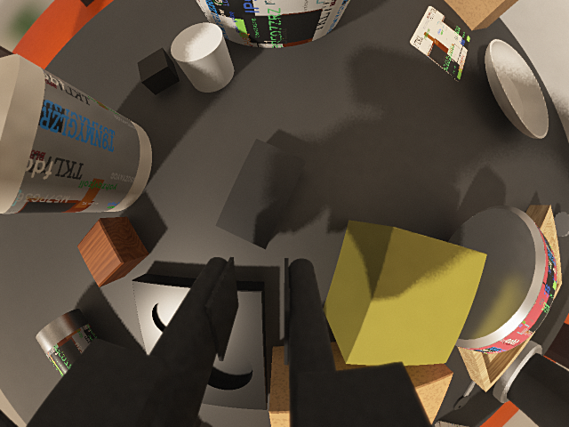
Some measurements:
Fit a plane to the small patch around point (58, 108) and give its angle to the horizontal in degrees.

90 degrees

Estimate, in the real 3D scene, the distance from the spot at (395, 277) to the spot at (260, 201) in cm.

7.1 cm

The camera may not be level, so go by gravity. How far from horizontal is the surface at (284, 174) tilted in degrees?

0 degrees

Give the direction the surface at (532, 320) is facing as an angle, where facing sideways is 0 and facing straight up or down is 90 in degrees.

74 degrees

